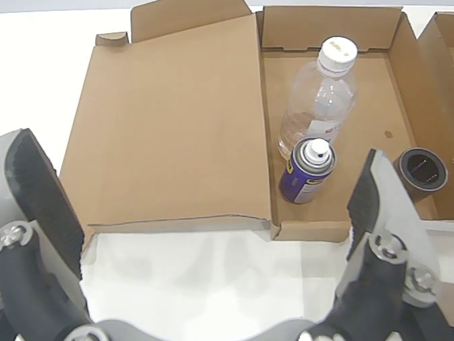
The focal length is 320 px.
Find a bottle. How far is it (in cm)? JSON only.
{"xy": [322, 96], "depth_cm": 30.3}
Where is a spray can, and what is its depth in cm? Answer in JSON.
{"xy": [310, 163], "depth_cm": 31.2}
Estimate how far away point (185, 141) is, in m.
0.403
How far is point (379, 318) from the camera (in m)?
0.068
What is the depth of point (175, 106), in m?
0.434
